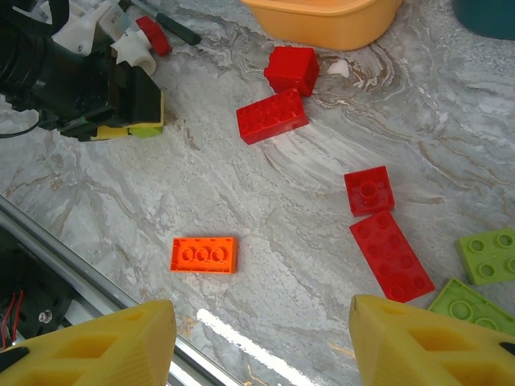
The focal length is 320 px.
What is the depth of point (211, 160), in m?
0.326
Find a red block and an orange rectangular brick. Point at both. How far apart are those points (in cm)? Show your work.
Red block: pixel (291, 69), depth ≈ 28.2 cm
Orange rectangular brick: pixel (205, 255), depth ≈ 28.9 cm
Gap in the image plane ≈ 18.6 cm
Depth gap = 28.9 - 28.2 = 0.7 cm
Distance = √(gap in the image plane² + depth gap²) = √(18.6² + 0.7²) = 18.6 cm
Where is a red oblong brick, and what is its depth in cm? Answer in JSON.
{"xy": [391, 255], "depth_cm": 22.1}
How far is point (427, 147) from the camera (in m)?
0.252
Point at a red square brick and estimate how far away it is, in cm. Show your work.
Location: (369, 190)
Edges: (365, 170), (374, 213)
Apparent span = √((374 - 365)² + (213 - 170)²) = 44 px
True span ≈ 3.3 cm
Depth = focal length · true span / apparent span = 320 · 3.3 / 44 = 24.0 cm
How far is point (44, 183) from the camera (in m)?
0.413
